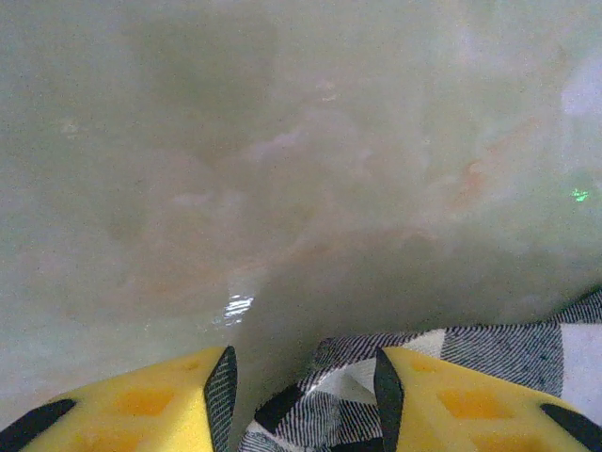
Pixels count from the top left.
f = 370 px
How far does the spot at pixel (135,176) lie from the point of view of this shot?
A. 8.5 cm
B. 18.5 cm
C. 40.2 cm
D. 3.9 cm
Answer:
A
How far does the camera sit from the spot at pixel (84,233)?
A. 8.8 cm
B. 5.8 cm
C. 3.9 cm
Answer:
A
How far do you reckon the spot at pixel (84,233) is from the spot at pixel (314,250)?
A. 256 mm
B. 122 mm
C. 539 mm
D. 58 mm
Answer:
D
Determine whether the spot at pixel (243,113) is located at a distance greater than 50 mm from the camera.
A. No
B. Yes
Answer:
B
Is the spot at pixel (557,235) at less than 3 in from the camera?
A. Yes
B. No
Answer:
B
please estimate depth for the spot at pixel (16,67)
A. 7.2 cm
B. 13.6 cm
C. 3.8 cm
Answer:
A
